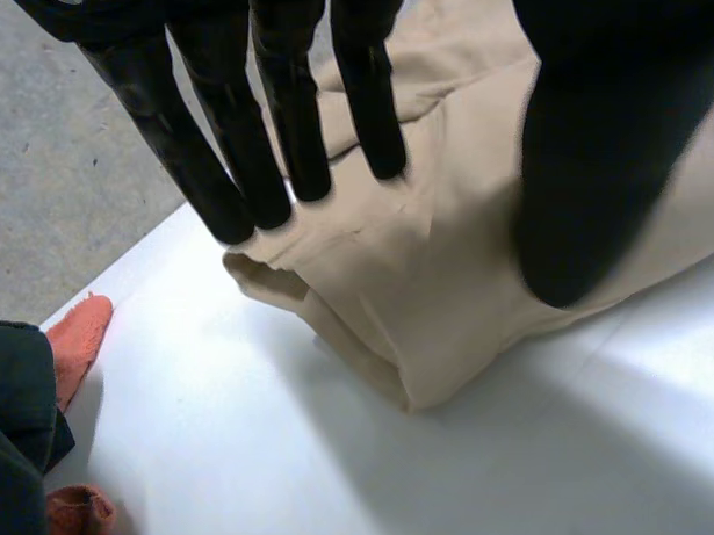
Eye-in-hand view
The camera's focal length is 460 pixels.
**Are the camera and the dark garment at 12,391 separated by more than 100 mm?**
Yes.

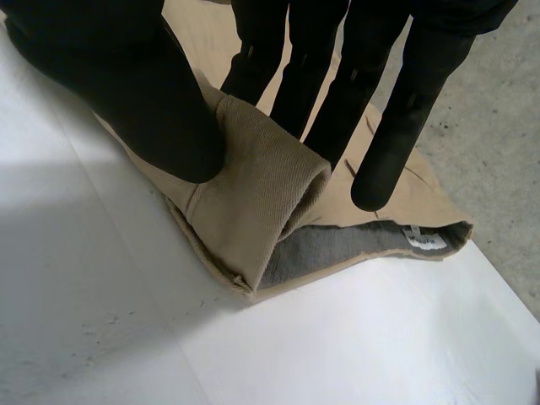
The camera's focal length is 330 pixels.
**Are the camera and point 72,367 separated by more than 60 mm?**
Yes.

